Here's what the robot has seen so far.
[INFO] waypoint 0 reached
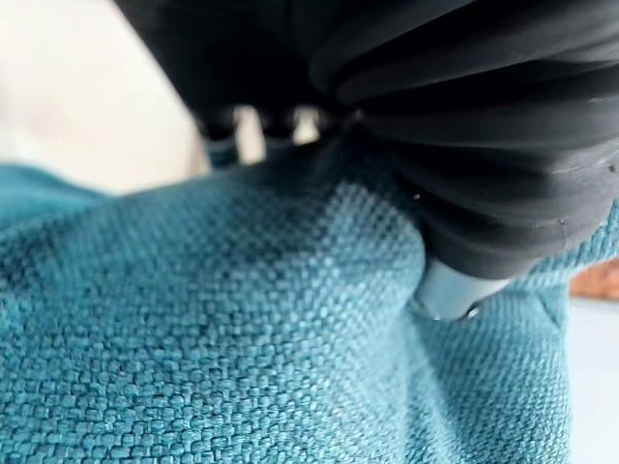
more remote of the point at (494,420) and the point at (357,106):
point at (494,420)
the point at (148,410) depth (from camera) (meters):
0.071
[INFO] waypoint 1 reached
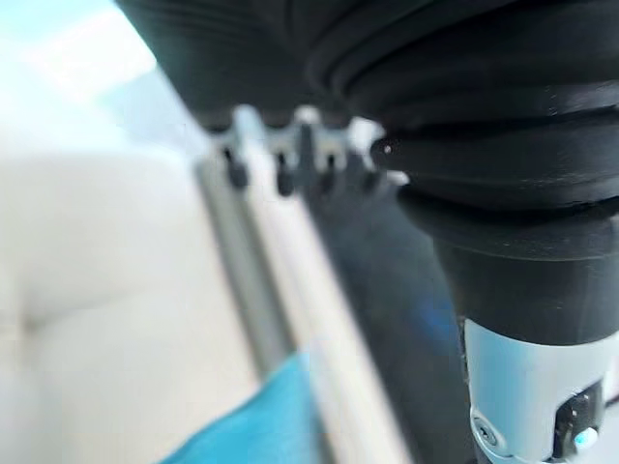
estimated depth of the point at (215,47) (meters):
0.068
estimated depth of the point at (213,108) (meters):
0.084
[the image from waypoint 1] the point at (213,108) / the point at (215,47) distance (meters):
0.018
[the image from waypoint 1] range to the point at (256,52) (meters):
0.069
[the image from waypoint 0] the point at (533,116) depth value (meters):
0.049
